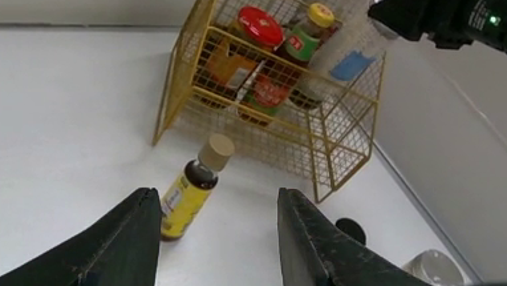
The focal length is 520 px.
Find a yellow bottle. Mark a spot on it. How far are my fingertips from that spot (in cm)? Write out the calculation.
Where the fingertips would meet: at (218, 198), depth ≈ 14.9 cm
Yellow bottle: at (195, 184), depth ≈ 51.4 cm
Ahead = object depth - fingertip depth = 51.4 - 14.9 = 36.5 cm
Right of the fingertips ≈ -3.6 cm
Down from the fingertips ≈ 2.6 cm
Distance = sqrt(ahead^2 + right^2 + down^2) = sqrt(36.5^2 + (-3.6)^2 + 2.6^2) = 36.8 cm
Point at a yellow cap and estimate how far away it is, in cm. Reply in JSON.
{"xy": [321, 15], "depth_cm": 61.9}
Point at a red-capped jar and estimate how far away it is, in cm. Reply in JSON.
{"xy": [227, 60], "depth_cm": 65.5}
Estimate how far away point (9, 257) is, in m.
0.48
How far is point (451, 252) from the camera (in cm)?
85.3
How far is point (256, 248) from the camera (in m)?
0.64
